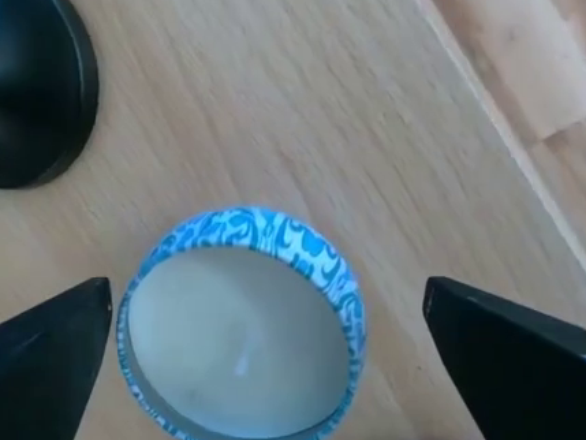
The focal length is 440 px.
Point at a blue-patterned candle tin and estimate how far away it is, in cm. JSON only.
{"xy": [258, 230], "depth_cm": 9.2}
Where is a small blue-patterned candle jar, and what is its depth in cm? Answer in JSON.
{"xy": [243, 320], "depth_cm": 10.3}
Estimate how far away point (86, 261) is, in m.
0.15
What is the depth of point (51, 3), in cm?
12.1
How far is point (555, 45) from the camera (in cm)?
22.2
